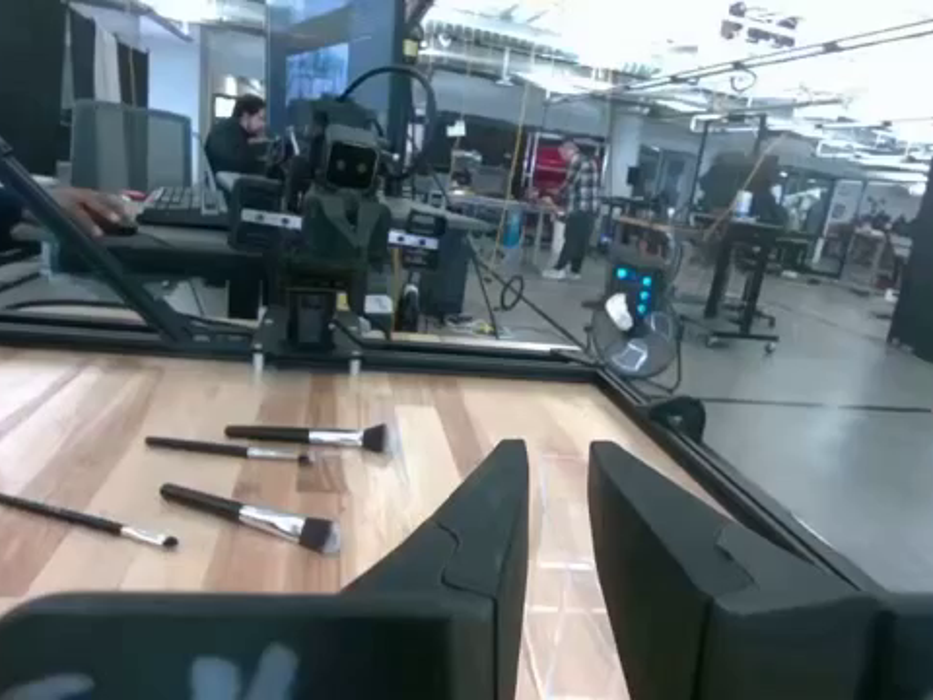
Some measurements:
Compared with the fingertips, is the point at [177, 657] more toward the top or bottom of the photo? The point at [177, 657] is closer to the bottom edge than the fingertips.
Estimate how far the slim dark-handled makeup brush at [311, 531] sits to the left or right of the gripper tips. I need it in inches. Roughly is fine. It's 5 inches left.
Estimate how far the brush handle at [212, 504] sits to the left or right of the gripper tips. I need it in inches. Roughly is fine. It's 8 inches left.
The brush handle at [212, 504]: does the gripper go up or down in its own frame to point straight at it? Go down.
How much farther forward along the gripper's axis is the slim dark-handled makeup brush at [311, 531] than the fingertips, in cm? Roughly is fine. 25 centimetres.
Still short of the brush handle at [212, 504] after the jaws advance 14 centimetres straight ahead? yes
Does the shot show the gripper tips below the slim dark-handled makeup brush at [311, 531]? No.
